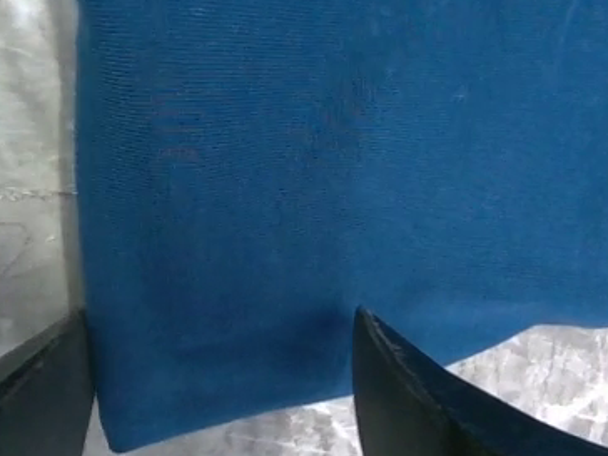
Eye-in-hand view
1. what is distance of the spot at <400, 99> to the camera
Roughly is fine.
About 151 mm.
2. Find the depth of the spot at pixel <238, 450>. Roughly is fine.
About 177 mm.
3. How far apart are the spot at <400, 99> and the spot at pixel <415, 55> in real space, point to point? Roughly is fine.
About 10 mm.
4. Is the spot at pixel <415, 55> nearer to the point the photo was taken from than the spot at pixel <435, 349>? Write 1 for yes and 0 for no.
1
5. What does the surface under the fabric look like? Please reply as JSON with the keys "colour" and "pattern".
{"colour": "grey", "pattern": "mottled"}
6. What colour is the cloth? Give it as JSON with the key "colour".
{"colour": "blue"}
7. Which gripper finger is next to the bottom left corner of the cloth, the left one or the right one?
The left gripper finger is next to the bottom left corner of the cloth.
